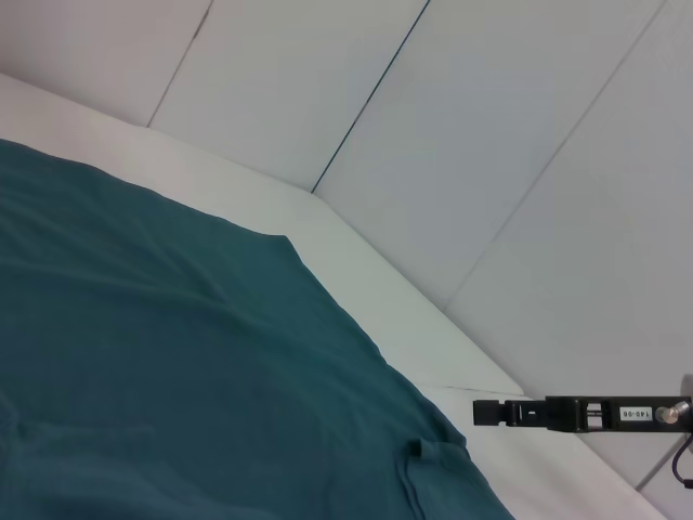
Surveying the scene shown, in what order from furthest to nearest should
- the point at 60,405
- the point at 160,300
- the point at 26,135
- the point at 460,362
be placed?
the point at 460,362 > the point at 26,135 > the point at 160,300 > the point at 60,405

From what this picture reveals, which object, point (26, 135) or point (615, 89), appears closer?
point (26, 135)

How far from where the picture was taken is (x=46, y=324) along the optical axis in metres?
0.43

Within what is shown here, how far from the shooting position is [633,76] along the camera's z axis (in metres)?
0.91

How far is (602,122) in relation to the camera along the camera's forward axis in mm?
927

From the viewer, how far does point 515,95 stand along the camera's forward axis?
1023 millimetres

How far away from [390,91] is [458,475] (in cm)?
79.1

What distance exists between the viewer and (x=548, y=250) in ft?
3.13

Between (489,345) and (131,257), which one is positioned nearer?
(131,257)

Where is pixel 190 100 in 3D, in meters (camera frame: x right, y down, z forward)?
(-0.219, -0.240, 0.970)

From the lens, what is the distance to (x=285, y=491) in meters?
0.42

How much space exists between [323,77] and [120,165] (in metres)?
0.45

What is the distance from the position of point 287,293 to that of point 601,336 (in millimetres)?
440

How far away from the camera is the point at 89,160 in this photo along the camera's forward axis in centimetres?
72.7

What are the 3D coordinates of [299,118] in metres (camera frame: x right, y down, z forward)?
(-0.069, -0.249, 1.130)

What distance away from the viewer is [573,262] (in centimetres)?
92.6

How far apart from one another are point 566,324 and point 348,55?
566 mm

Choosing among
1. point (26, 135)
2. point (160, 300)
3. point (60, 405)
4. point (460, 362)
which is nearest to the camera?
point (60, 405)

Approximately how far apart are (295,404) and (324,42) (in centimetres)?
72.0

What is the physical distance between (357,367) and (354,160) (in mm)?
638

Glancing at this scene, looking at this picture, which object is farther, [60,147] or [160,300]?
[60,147]

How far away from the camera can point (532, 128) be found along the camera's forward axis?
1.00 m

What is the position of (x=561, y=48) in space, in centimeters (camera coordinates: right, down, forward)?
(32.7, -31.9, 98.3)
